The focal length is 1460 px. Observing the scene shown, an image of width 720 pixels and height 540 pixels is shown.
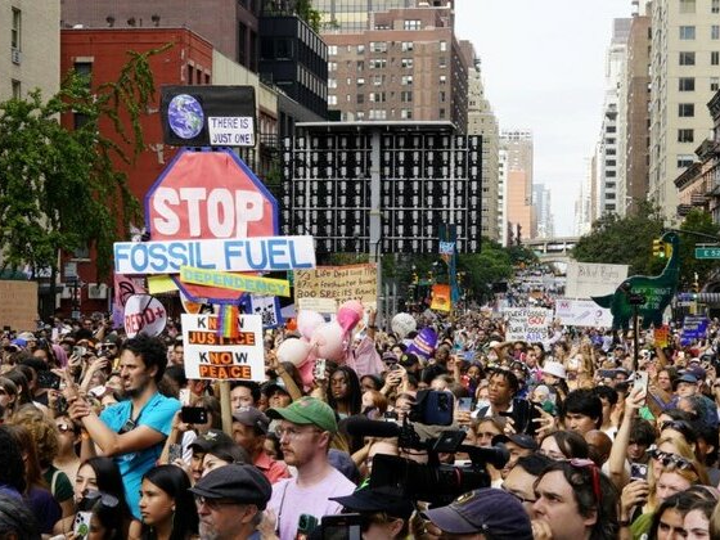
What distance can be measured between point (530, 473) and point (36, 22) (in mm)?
45839

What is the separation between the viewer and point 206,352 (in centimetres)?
985

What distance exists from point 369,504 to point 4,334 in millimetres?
19730

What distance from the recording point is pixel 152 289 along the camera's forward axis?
1229cm

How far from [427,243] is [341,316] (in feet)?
56.8

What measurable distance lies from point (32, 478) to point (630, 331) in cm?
3671

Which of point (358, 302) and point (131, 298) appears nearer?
point (131, 298)

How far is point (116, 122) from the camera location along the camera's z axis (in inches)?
1712

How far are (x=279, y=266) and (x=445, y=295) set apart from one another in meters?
28.7

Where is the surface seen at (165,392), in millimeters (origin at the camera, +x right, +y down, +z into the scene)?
(-1481, 934, 11098)

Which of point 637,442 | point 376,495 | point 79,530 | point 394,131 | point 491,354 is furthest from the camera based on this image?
point 394,131

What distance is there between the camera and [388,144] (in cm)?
3428

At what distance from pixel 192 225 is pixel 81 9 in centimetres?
6138

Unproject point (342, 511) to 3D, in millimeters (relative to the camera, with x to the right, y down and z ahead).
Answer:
(-70, 978, 5922)

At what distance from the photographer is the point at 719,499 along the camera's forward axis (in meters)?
5.74

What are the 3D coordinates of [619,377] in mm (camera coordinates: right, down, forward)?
(2871, 1190, 16164)

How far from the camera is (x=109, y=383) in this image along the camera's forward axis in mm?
11935

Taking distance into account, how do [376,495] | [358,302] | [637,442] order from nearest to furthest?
[376,495] → [637,442] → [358,302]

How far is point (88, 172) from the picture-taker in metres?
39.8

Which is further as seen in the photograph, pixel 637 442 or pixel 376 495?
pixel 637 442

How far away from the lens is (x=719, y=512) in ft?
18.1

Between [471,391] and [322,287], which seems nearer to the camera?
[471,391]

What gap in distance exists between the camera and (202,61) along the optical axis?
6477 cm
